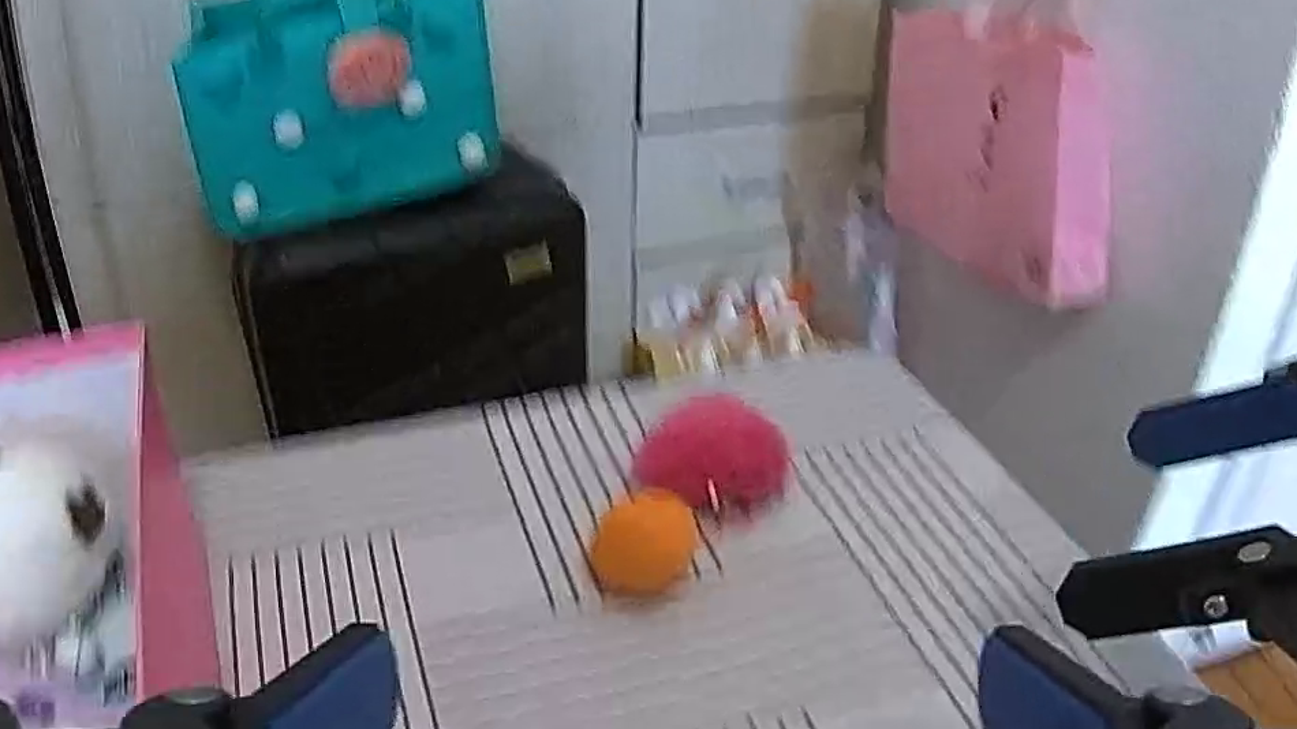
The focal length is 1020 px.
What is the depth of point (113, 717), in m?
0.280
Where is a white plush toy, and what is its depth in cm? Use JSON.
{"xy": [18, 530], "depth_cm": 29.0}
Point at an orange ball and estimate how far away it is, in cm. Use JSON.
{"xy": [646, 546], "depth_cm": 38.6}
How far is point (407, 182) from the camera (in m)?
0.966
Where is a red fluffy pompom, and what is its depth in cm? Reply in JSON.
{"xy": [714, 444], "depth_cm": 43.2}
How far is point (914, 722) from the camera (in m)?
0.354
